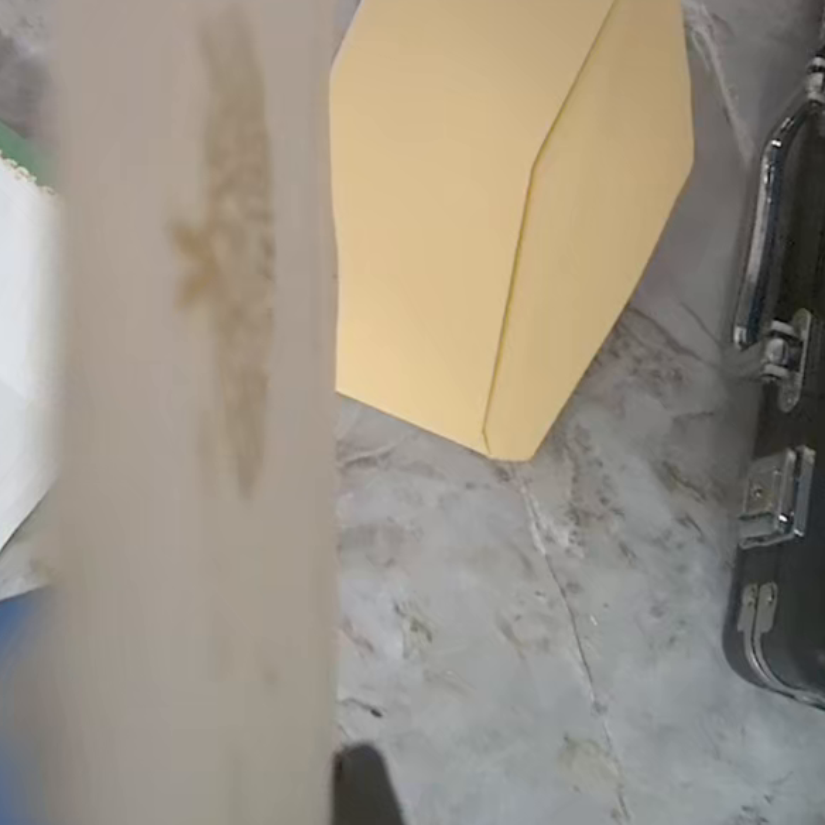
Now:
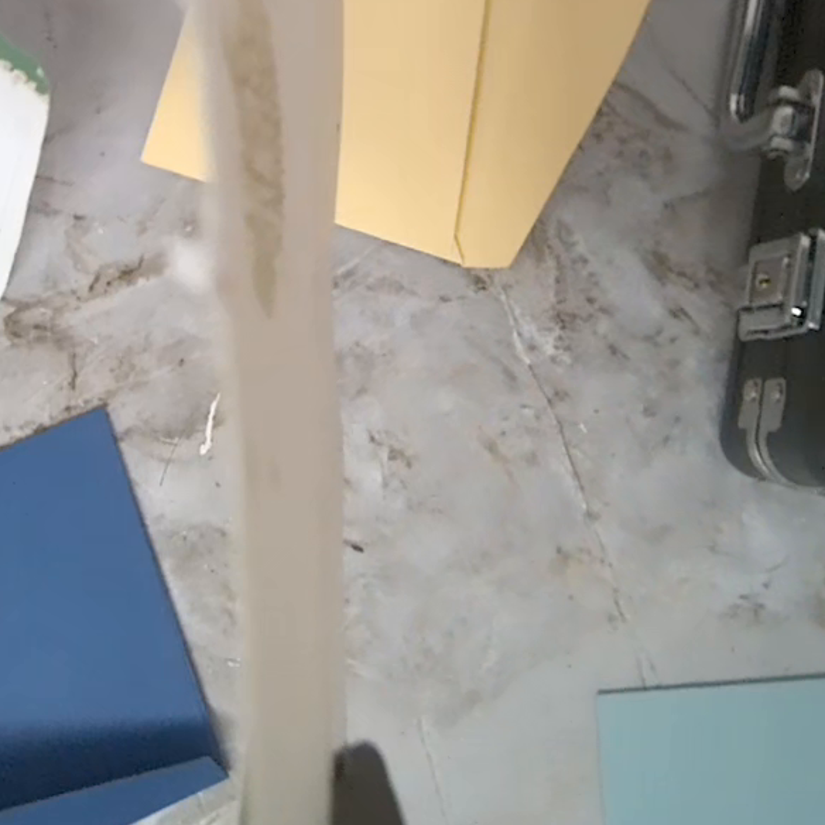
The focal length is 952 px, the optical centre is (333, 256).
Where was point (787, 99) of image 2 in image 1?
[779, 332]
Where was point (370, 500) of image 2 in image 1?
[391, 667]
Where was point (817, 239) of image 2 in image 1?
[802, 455]
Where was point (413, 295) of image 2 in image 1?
[442, 480]
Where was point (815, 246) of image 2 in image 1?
[801, 461]
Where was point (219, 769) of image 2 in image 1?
out of view
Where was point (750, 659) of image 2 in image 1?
out of view
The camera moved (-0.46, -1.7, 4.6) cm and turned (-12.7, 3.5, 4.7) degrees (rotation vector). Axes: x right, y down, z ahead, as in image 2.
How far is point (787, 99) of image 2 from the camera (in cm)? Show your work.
Match in image 1: (779, 332)
Lens distortion: small, but non-square pixels can throw off triangulation
Depth ≈ 28.5 cm
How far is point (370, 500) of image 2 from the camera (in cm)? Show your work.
Match in image 1: (391, 667)
Lens distortion: small, but non-square pixels can throw off triangulation
Depth ≈ 29.7 cm
